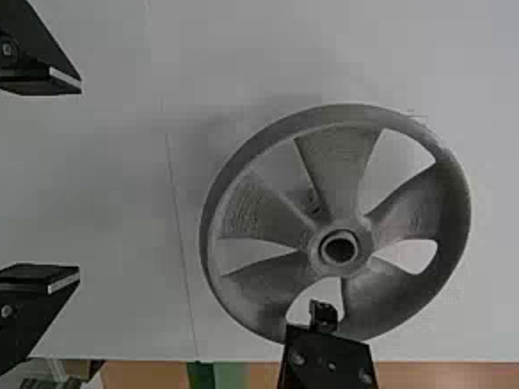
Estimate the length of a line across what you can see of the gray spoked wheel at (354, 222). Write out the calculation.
Physical span ~ 27.7 cm
Edges: (200, 229), (470, 217)
Apparent span = sqrt((470 - 200)**2 + (229 - 217)**2) = 270 px
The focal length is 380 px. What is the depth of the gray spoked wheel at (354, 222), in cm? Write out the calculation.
Depth = focal length * physical span / apparent span = 380 * 27.7 / 270 = 39.0 cm
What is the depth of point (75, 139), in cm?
48.5
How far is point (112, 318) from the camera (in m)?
0.608
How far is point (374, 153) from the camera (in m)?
0.467
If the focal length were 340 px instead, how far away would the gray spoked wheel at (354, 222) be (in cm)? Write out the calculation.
Depth = focal length * physical span / apparent span = 340 * 27.7 / 270 = 34.9 cm
